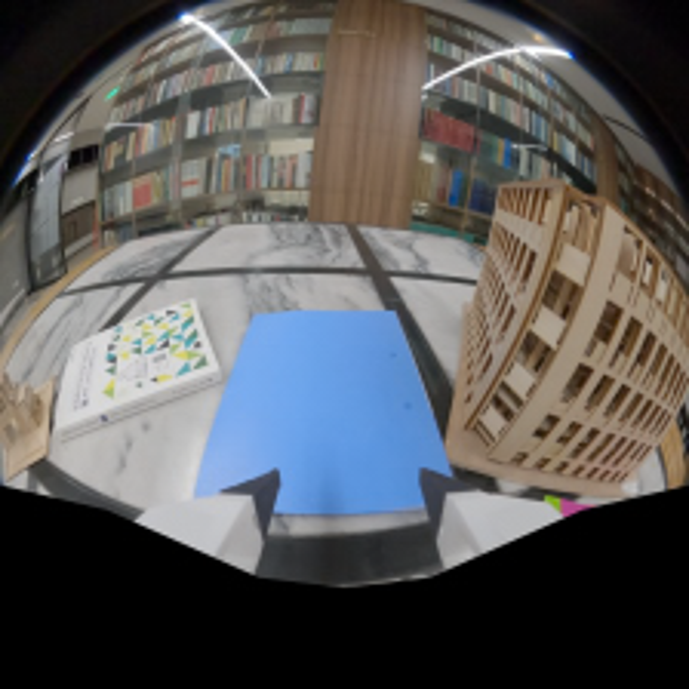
* **farther target (the surface at (309, 444), the surface at (349, 259)):** the surface at (349, 259)
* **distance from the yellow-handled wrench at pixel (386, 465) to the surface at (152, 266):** not in this picture
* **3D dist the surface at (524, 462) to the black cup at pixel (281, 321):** no black cup in view
* **cover position in the image:** (136, 364)
* **measured depth of the flat blue rectangular folder at pixel (327, 410):** 0.28 meters
